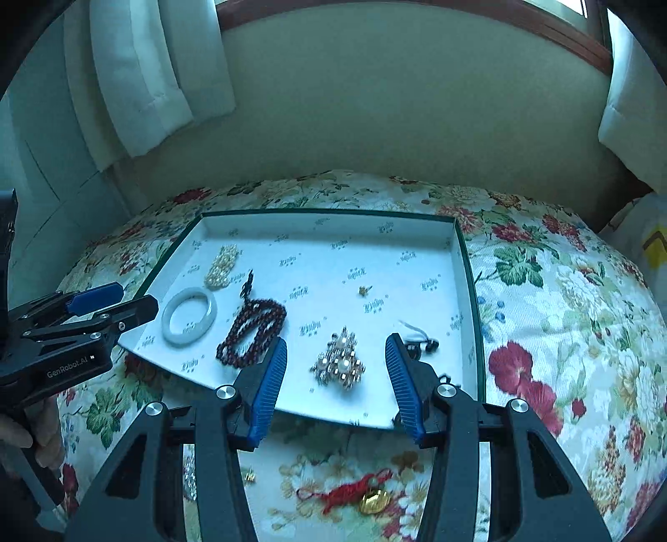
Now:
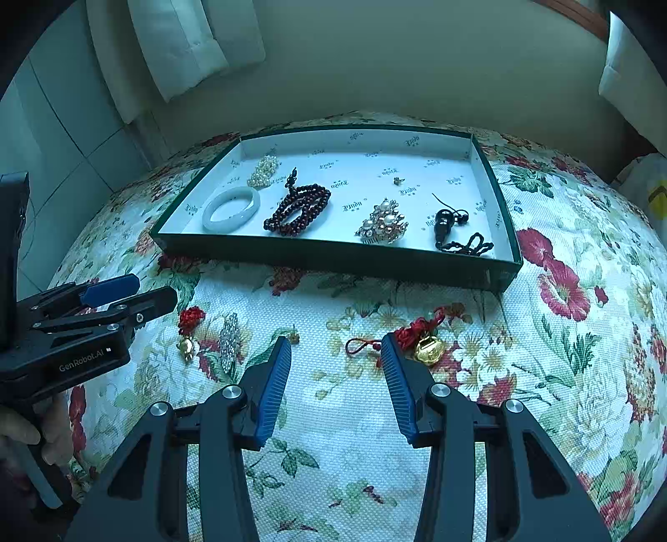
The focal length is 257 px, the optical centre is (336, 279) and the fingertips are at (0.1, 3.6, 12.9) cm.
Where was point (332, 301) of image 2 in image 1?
[284, 447]
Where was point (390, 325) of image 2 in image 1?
[339, 475]
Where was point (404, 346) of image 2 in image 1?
[349, 500]
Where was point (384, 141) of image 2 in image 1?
[354, 228]
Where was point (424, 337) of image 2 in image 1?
[369, 491]
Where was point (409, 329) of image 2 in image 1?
[355, 486]
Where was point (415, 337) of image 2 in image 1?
[361, 492]
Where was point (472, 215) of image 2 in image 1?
[445, 338]
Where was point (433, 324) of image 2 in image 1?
[380, 482]
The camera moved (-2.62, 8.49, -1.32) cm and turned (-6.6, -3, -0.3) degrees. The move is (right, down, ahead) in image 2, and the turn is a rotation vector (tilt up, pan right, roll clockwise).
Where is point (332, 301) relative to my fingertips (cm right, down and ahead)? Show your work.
In image 1: (284, 447)
Lens distortion: too large to triangulate
Depth by eye ≈ 17.8 cm
Right of the camera = (x - centre x) × depth / focal length = (332 - 336) × 17.8 / 257 = -0.3 cm
Down from the camera = (y - centre y) × depth / focal length = (301 - 279) × 17.8 / 257 = 1.5 cm
From the fingertips = (right, down, depth) - fingertips = (-0.3, 1.5, 17.8) - (0.1, 3.6, 12.9) = (-0.4, -2.1, 4.9) cm
If I closed now, would that point be between the fingertips? no
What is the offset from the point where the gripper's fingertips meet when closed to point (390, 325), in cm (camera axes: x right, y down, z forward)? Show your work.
In image 1: (339, 475)
Lens distortion: too large to triangulate
Depth by eye ≈ 16.1 cm
Right of the camera ≈ 3.5 cm
Down from the camera ≈ 3.0 cm
From the fingertips = (right, down, depth) - fingertips = (3.5, 3.0, 16.1) - (0.1, 3.6, 12.9) = (3.4, -0.6, 3.2) cm
If I closed now, would that point be between the fingertips? no
